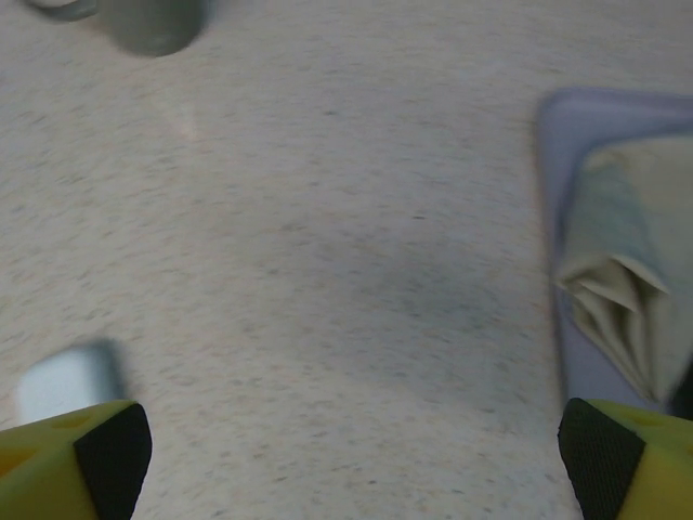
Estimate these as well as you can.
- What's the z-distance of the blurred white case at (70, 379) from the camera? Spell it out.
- Two hundred sixteen millimetres
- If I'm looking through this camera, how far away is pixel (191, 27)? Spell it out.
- Three hundred sixteen millimetres
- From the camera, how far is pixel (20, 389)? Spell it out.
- Two hundred sixteen millimetres
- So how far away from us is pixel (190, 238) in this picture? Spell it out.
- Two hundred sixty-eight millimetres
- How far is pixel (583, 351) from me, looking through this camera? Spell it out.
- Two hundred forty-five millimetres
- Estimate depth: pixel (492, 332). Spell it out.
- Two hundred fifty-five millimetres
